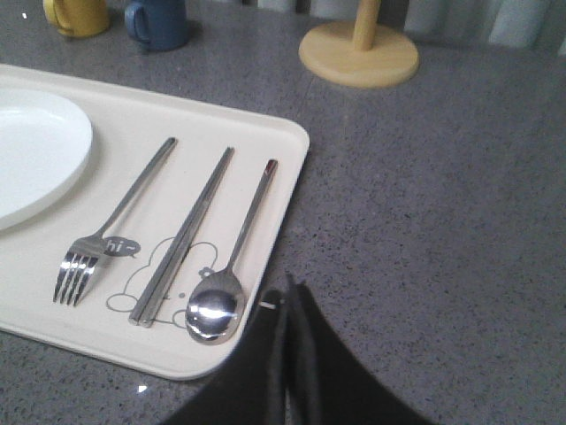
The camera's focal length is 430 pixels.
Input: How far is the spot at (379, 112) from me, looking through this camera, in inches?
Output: about 18.5 inches
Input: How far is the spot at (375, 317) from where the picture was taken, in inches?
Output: about 11.6 inches
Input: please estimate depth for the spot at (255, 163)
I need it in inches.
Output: about 15.6 inches
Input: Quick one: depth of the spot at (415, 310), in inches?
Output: about 11.7 inches
